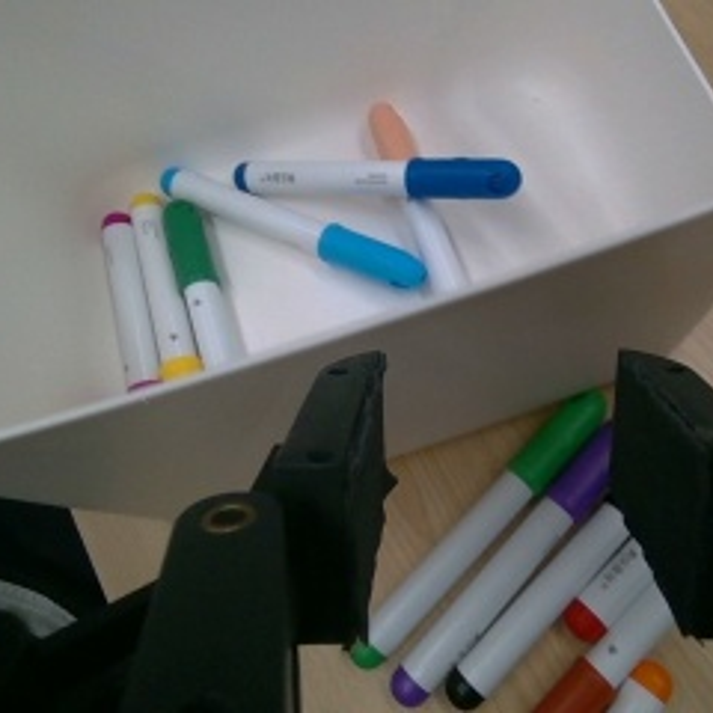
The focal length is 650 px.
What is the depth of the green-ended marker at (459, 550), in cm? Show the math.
Real span: about 13.3 cm
Edges: (357, 664), (601, 395)
Span in pixels = sqrt((601 - 357)^2 + (664 - 395)^2) = 363 px
Distance from the camera = focal length * real span / span in pixels = 650 * 13.3 / 363 = 23.8 cm
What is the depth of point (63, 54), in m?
0.242
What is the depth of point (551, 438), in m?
0.246
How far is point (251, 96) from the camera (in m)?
0.285
